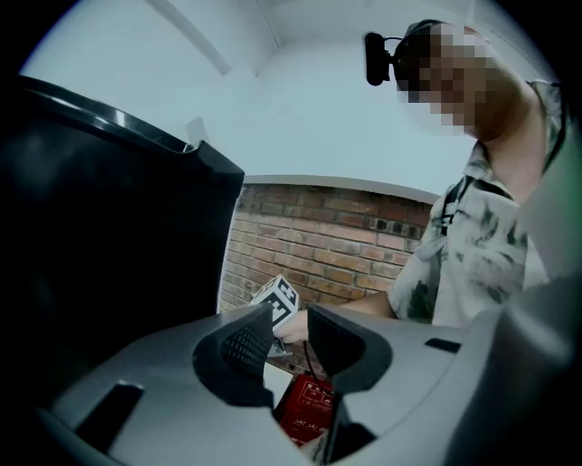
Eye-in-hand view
depth of the spot at pixel (205, 230)
[m]
=> 0.11 meters
Quick one: depth of the spot at pixel (328, 132)? [m]
=> 0.43 meters
Please compare the spot at pixel (211, 212) and the spot at pixel (355, 138) and say which is nearer to the camera.
=> the spot at pixel (211, 212)
What's the length of the vector from the spot at pixel (211, 212) to the spot at pixel (355, 138)? [m]
=> 0.52 meters
Let me know whether the spot at pixel (305, 234) is farther from the camera than 0.31 meters. True or false?
=> true
Report the depth value at the spot at pixel (262, 203). [m]
=> 0.70 meters
Need depth of the spot at pixel (214, 146) from the camera. [m]
=> 0.56 meters
Taking depth into account, what's the distance between the spot at pixel (305, 234) and the spot at pixel (262, 203)? [m]
=> 0.29 meters
